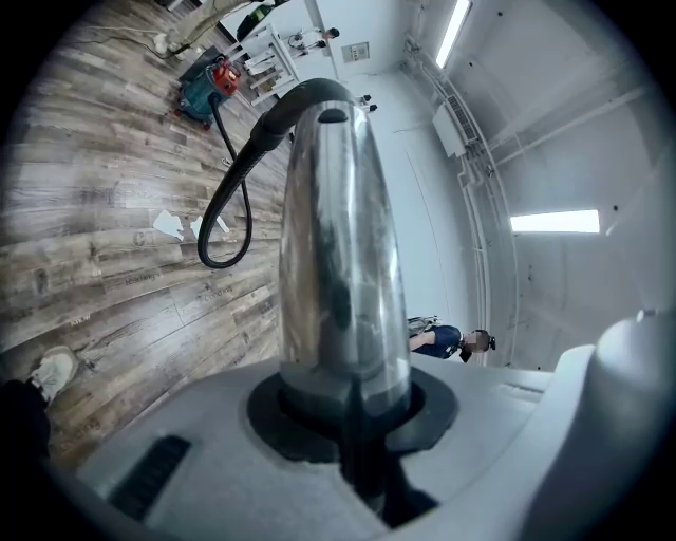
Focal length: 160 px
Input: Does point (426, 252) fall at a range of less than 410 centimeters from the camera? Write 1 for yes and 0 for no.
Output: 1
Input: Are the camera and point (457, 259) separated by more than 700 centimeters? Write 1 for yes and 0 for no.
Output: 0
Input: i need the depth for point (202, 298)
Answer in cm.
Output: Maybe 66.0 centimeters.
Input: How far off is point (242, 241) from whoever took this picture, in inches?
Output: Close to 41.3 inches.
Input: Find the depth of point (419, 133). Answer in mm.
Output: Point (419, 133) sits about 2366 millimeters away.
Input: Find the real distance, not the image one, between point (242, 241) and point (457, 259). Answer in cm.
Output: It comes to 346.7 centimeters.
